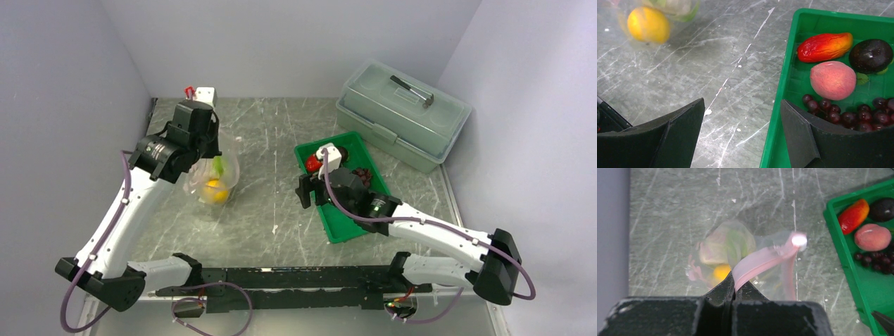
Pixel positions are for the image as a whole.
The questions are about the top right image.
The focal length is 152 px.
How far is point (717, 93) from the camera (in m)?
0.35
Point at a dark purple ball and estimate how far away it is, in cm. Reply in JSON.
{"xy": [871, 56], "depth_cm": 26.1}
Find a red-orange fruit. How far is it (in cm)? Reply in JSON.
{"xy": [824, 46], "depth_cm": 28.6}
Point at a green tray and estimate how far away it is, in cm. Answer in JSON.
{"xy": [788, 69], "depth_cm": 27.5}
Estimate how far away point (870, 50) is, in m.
0.26
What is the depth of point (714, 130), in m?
0.33
